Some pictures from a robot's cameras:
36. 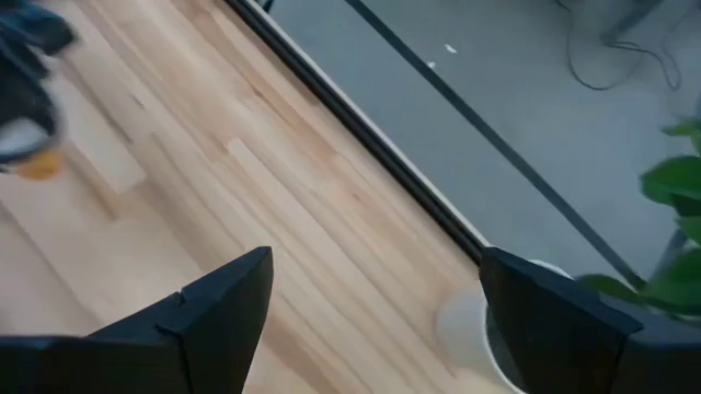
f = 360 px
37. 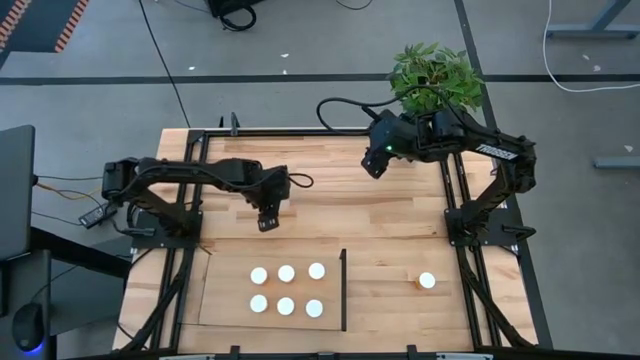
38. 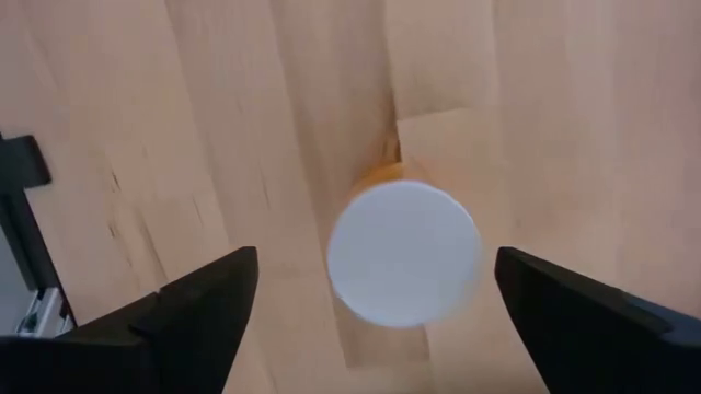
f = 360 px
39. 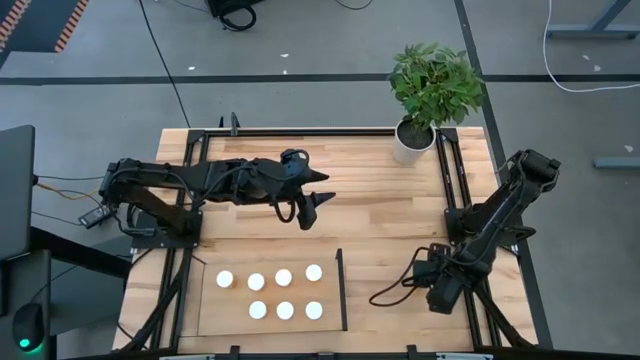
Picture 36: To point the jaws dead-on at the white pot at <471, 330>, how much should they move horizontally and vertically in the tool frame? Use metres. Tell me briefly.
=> Go 0.111 m to the right and 0.189 m down.
